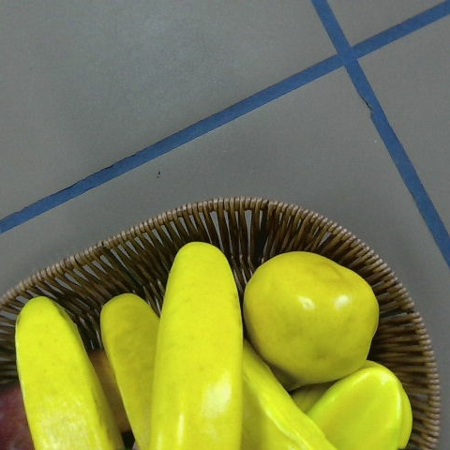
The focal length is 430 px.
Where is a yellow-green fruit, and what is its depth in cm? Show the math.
Pixel: (311, 313)
Edges: (298, 251), (325, 380)
Apparent size = sqrt((325 - 298)^2 + (380 - 251)^2) = 132 px
True size: about 7.2 cm
Depth = focal length * true size / apparent size = 430 * 7.2 / 132 = 23.5 cm
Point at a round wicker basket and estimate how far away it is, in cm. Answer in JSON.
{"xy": [253, 230], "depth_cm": 28.0}
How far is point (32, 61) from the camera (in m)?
0.336
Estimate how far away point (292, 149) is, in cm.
31.0
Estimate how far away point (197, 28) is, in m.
0.324
